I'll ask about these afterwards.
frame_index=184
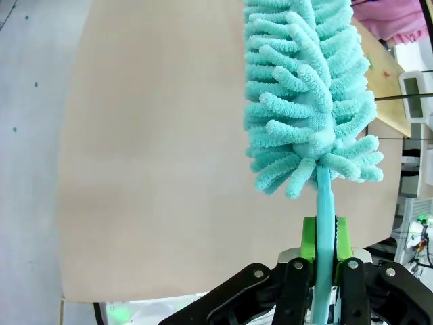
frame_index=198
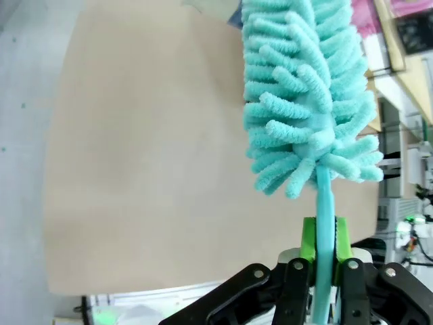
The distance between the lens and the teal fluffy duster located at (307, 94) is 12.8 centimetres.
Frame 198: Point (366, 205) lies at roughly 91.8 centimetres from the camera.
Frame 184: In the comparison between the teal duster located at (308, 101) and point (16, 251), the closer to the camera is the teal duster located at (308, 101).
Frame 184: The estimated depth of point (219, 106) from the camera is 45.3 centimetres.
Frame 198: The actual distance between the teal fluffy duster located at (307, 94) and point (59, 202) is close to 36.8 centimetres.
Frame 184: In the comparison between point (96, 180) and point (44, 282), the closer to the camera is point (96, 180).
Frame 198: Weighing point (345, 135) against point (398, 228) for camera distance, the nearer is point (345, 135).
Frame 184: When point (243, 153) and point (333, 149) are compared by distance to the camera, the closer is point (333, 149).
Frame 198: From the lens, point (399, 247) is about 149.5 centimetres away.
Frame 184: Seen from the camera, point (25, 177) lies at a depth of 81.7 centimetres.
